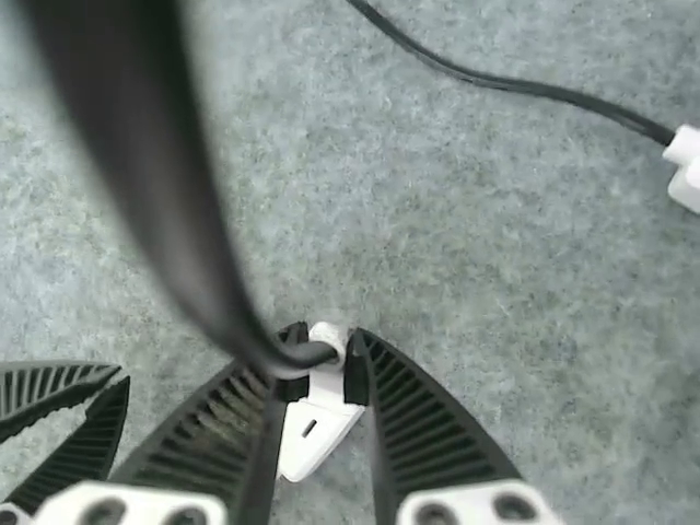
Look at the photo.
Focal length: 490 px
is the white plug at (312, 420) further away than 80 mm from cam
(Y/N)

Y

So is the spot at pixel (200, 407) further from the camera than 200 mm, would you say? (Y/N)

N

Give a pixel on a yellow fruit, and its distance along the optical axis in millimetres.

I don't see the yellow fruit anywhere in the frame.

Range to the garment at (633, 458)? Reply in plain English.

I don't see the garment anywhere in the frame.

